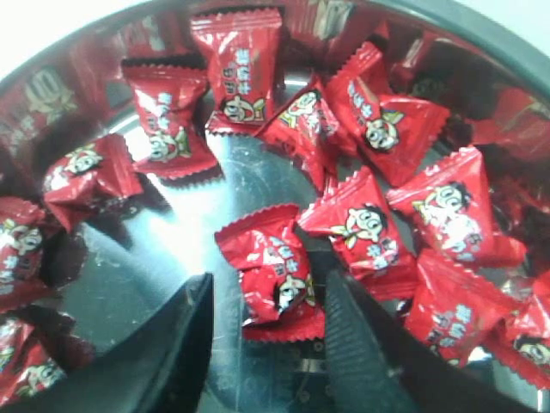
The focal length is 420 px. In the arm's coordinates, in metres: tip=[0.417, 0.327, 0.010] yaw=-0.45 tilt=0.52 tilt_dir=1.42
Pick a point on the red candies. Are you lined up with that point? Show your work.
Red candies: pixel (273, 278)
Where the gripper would land: (275, 298)
Error right in the image ~ 0.000 m
Error up in the image ~ 0.005 m
Image right, in the arm's axes = (cos(yaw), sin(yaw)) = (cos(-0.45), sin(-0.45)) = (0.900, -0.435)
Image up, in the arm's axes = (-sin(yaw), cos(yaw)) = (0.435, 0.900)
Move = error right * image right + error up * image up = 0.000 * (0.900, -0.435) + 0.005 * (0.435, 0.900) = (0.002, 0.005) m
Target = tip + move = (0.417, 0.327) + (0.002, 0.005) = (0.419, 0.332) m
Length of the move = sqrt(0.002**2 + 0.005**2) = 0.005 m
Lined up (within 0.02 m)? 0.005 < 0.02, so yes
